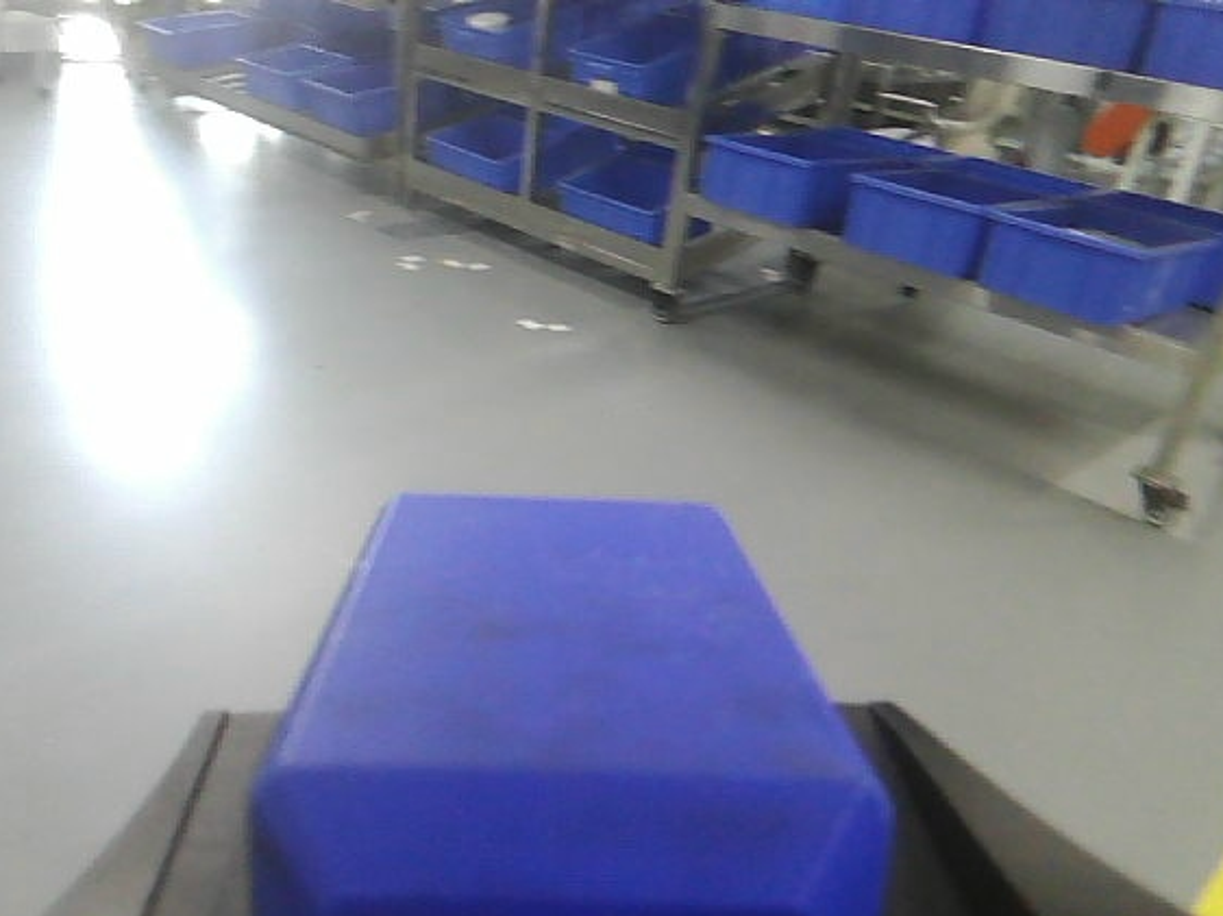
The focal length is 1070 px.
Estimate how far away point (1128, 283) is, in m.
2.170
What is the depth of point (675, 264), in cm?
310.2
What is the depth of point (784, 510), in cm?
222.5
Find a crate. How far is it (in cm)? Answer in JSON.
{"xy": [1097, 262], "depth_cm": 218.8}
